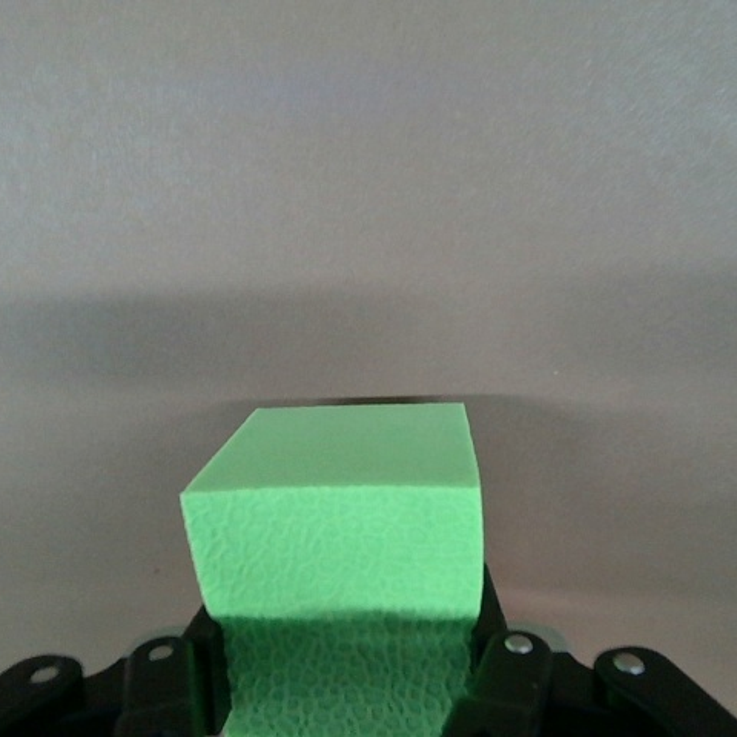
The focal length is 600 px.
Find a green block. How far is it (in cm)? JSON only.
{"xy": [333, 518], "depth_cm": 11.8}
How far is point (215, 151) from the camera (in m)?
0.181
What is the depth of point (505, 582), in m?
0.209
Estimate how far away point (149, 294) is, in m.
0.193
